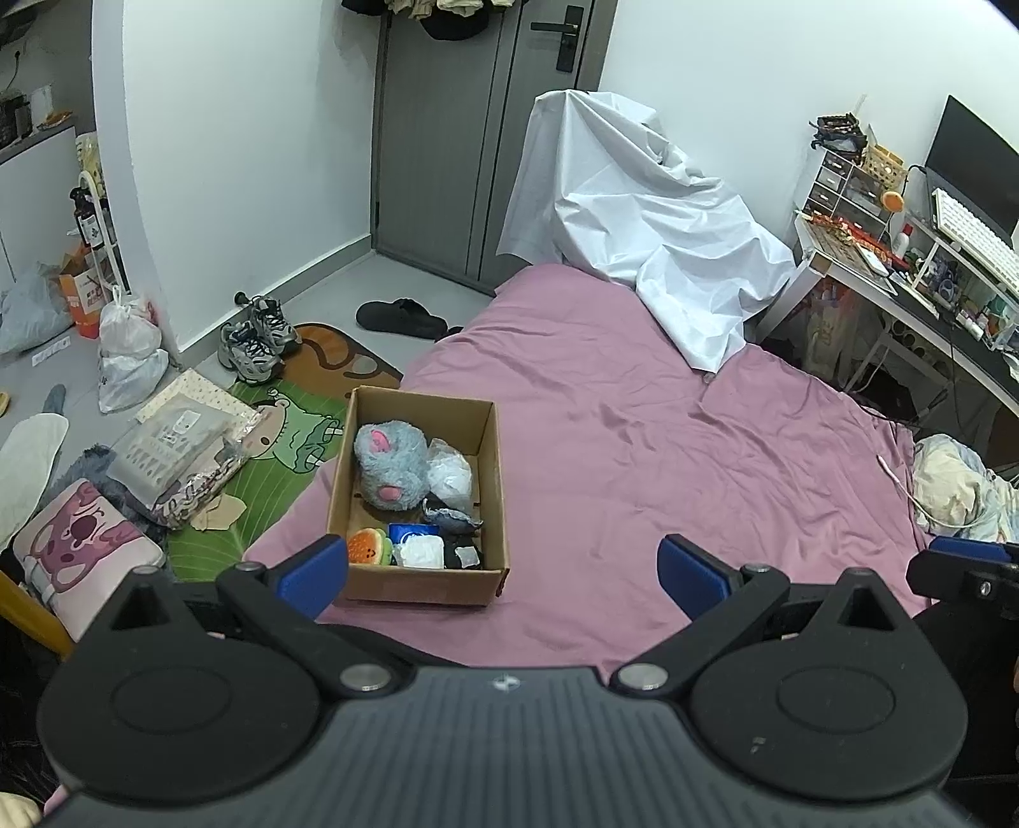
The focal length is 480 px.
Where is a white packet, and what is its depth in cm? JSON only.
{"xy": [421, 551], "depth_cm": 40.3}
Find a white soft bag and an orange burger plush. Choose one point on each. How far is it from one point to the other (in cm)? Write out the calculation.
White soft bag: at (449, 478), depth ≈ 45.0 cm
Orange burger plush: at (370, 548), depth ≈ 40.5 cm
Gap in the image plane ≈ 9.1 cm
Depth gap = 45.0 − 40.5 = 4.5 cm
Straight-line distance = √(gap in the image plane² + depth gap²) = √(9.1² + 4.5²) = 10.2 cm
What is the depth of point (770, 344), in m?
1.136
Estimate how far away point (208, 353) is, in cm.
120.4
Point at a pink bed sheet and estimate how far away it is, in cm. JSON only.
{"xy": [637, 459], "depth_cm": 57.3}
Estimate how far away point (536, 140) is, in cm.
84.6
